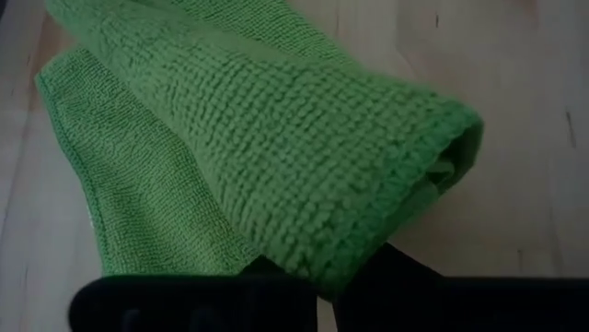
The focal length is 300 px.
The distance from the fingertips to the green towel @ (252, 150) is 4.3 centimetres.
